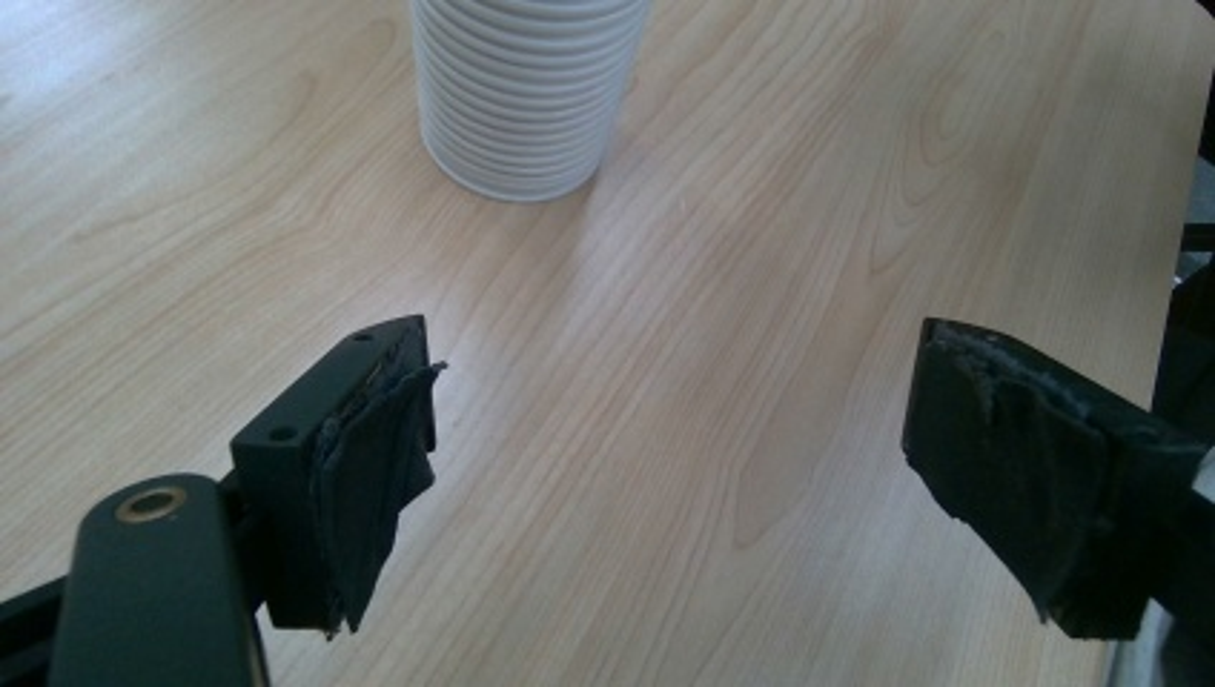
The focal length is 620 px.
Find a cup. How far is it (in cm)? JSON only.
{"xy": [525, 61], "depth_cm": 17.4}
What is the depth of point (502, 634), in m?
0.172
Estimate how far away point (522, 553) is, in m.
0.182
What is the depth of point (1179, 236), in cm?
30.7
